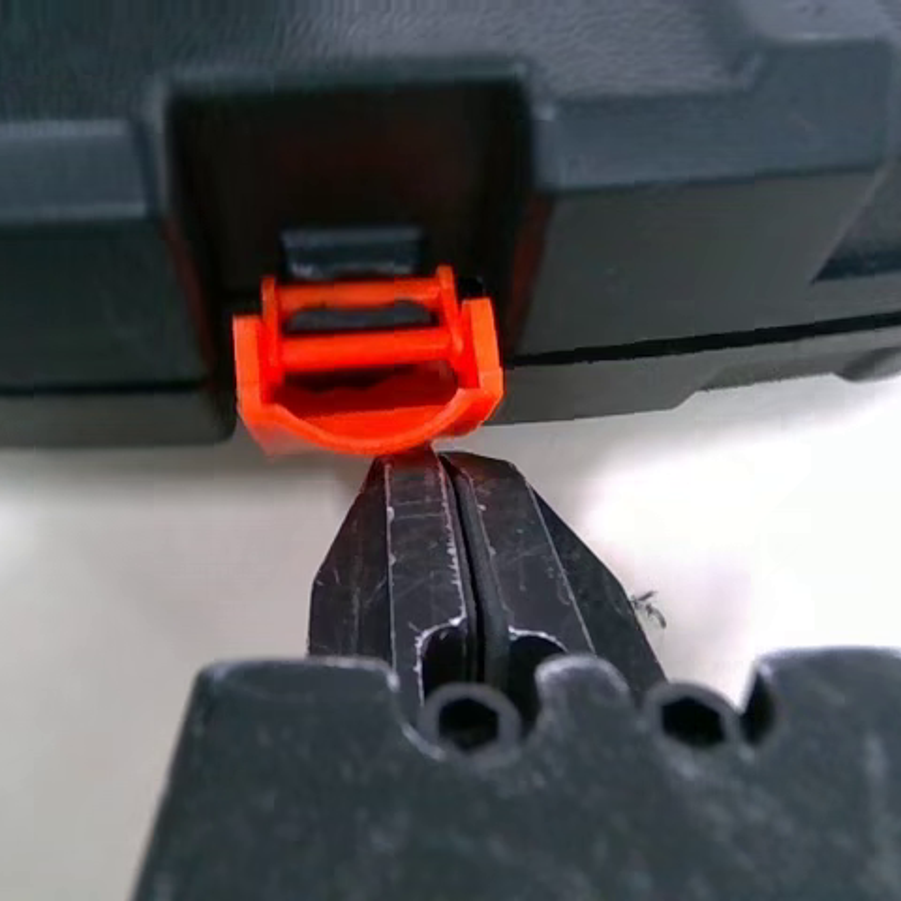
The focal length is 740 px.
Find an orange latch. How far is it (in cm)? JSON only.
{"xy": [342, 374], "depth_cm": 7.9}
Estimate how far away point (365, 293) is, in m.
0.07
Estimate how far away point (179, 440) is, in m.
0.10
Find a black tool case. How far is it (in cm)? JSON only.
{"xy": [697, 196], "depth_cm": 6.5}
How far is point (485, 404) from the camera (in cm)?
7.5
